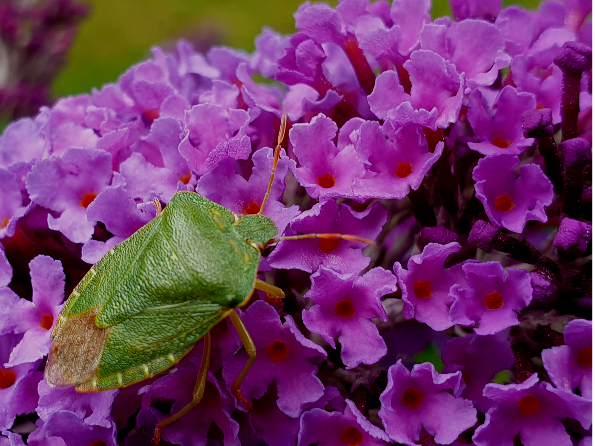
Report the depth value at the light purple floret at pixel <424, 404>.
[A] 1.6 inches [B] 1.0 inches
[A] 1.6 inches
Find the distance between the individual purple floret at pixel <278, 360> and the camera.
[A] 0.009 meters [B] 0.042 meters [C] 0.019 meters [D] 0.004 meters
[B] 0.042 meters
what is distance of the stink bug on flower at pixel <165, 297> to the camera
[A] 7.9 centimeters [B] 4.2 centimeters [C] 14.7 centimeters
[B] 4.2 centimeters
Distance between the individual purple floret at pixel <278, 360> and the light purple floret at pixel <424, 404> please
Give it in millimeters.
7 millimeters
